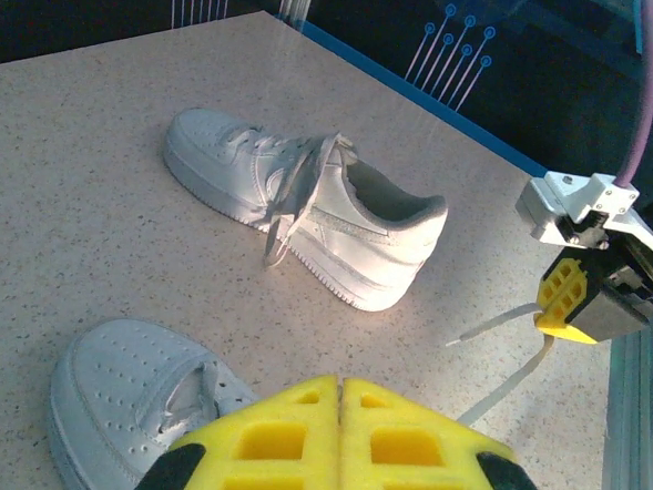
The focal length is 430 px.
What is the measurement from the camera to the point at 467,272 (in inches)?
18.69

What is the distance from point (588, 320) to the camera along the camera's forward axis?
290 millimetres

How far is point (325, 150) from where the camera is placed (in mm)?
336

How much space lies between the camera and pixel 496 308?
450 millimetres

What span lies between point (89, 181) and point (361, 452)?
40.5 cm

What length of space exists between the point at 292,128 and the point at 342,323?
0.28 metres

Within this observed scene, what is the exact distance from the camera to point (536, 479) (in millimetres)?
334

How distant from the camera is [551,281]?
32.1 centimetres

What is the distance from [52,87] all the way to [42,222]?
197 mm

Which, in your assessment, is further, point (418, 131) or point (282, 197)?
point (418, 131)

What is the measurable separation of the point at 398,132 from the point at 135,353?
500mm

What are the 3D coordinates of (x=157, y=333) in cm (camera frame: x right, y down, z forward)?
(-10.0, 5.2, 25.7)

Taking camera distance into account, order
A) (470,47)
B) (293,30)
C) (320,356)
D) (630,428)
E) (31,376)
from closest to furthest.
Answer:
(31,376) < (320,356) < (630,428) < (470,47) < (293,30)

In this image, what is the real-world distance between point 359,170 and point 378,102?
343 millimetres

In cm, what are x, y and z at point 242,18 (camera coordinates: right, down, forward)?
(-14.1, -38.2, 72.4)

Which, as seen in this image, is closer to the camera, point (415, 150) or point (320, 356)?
point (320, 356)

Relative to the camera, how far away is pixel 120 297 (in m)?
0.33

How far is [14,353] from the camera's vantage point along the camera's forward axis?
279mm

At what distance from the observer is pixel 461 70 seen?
73.1 cm

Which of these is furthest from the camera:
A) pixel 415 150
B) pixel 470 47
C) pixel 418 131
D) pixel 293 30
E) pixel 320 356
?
pixel 293 30

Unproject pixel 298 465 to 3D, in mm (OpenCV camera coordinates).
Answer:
(-4, 31, 60)

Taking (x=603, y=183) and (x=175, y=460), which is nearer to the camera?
(x=175, y=460)

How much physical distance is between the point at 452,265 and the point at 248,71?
15.46 inches
